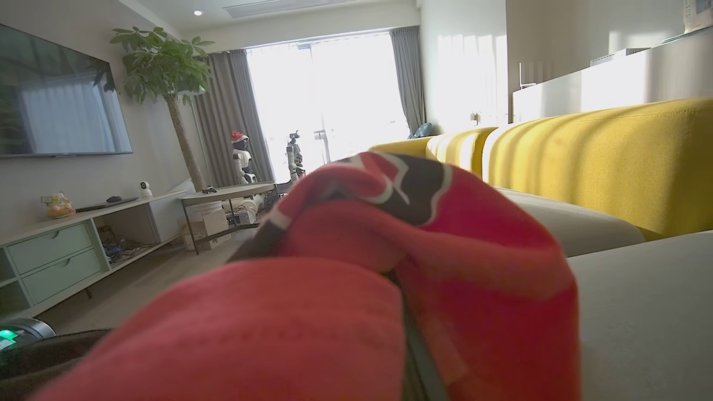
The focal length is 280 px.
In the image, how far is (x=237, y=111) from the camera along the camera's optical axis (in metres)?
3.671

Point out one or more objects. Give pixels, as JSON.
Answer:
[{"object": "lettered jersey", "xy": [390, 251]}]

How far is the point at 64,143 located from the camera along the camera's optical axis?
1753mm

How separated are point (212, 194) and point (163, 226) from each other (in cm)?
41.9

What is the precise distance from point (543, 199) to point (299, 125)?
3464mm

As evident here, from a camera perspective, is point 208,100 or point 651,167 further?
point 208,100

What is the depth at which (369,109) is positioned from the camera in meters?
3.932

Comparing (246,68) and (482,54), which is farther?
(246,68)

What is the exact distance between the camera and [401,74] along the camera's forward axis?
3781 mm

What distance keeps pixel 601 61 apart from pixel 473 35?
4.045 feet

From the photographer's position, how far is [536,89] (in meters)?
1.572

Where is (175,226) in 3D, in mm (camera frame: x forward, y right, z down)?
(2196, -1435, 202)

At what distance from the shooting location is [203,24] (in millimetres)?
3346

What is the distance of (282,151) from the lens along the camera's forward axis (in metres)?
3.989

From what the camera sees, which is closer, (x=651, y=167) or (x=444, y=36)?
(x=651, y=167)

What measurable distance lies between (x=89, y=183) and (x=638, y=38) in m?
3.331

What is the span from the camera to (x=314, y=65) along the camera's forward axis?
3.834 m

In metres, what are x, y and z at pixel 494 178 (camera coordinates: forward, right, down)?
(1.566, 0.784, -0.127)
